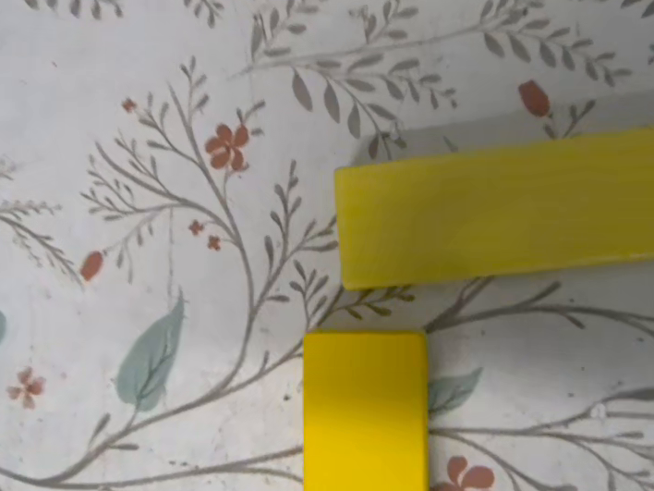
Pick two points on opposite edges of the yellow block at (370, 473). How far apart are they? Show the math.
Actual size ~ 3.0 cm
Endpoints: (304, 474), (428, 473)
Size in the image = sqrt((428 - 304)**2 + (474 - 473)**2) = 124 px
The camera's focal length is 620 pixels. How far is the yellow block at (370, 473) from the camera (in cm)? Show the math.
Distance from the camera = focal length * actual size / size in the image = 620 * 3.0 / 124 = 15.0 cm
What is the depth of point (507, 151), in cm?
15.1
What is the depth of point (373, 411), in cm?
14.9
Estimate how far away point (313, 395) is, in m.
0.152
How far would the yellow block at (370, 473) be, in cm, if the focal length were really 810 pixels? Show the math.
Distance from the camera = focal length * actual size / size in the image = 810 * 3.0 / 124 = 19.6 cm
